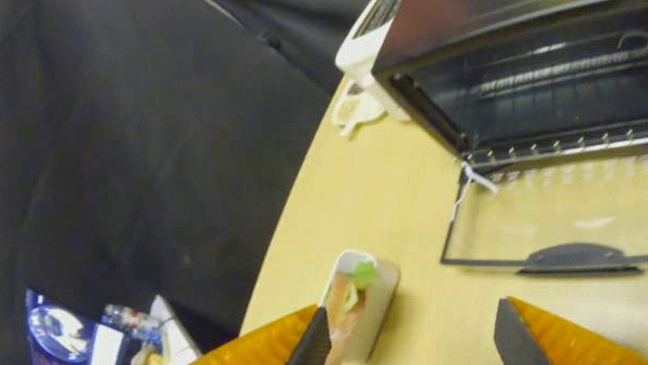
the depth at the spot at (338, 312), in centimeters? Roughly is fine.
Around 36 centimeters.
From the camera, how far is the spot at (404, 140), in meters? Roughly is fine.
Estimated at 0.53 meters.
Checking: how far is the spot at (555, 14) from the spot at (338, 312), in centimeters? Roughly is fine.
Somewhere around 37 centimeters.
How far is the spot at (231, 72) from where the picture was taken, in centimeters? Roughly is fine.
Estimated at 95 centimeters.
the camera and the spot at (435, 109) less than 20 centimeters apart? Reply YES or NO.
NO
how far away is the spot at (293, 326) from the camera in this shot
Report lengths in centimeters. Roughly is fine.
13 centimeters or so.
